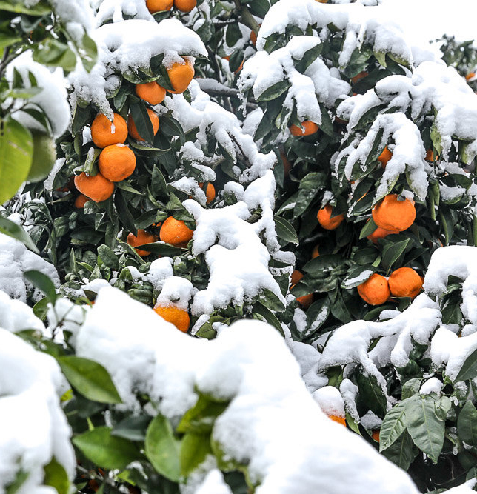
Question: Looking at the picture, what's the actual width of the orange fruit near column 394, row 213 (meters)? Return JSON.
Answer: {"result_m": 0.07}

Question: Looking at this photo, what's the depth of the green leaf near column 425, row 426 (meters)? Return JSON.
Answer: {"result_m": 1.15}

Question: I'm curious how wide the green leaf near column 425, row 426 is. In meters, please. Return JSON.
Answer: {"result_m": 0.05}

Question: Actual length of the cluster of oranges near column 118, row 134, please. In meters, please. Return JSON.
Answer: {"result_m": 0.28}

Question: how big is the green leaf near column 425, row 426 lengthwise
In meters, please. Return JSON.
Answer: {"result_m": 0.09}

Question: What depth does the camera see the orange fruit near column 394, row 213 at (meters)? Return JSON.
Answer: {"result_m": 1.40}

